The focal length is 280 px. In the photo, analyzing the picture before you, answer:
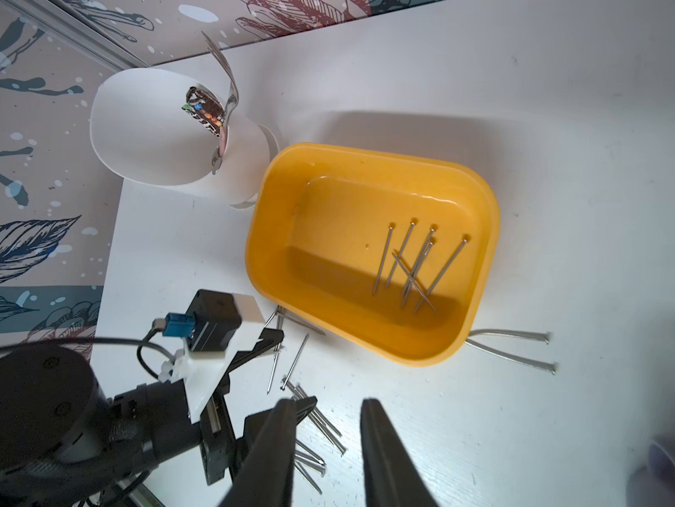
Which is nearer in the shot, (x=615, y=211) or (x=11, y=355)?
(x=11, y=355)

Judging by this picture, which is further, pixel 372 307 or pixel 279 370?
pixel 279 370

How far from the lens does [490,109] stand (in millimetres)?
292

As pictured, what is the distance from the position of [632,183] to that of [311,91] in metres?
0.347

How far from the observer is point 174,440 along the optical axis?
20.0 centimetres

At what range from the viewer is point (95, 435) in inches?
6.02

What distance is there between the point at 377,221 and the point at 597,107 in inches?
8.38

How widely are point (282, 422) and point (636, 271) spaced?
0.301 meters

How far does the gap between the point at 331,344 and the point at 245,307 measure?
16.1cm

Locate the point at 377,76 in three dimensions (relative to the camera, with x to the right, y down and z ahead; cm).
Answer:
(4.8, -20.0, 34.6)

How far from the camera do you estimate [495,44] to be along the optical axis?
295 millimetres

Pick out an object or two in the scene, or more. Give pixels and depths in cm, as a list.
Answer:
- storage box (266,254): 35.0 cm

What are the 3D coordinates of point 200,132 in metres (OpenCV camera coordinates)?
(-0.175, -0.143, 0.353)

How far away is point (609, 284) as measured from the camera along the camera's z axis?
0.801 feet

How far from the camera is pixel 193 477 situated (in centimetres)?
41.6

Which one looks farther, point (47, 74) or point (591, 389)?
point (47, 74)

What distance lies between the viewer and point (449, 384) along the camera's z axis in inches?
11.28

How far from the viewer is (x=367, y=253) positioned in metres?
0.330
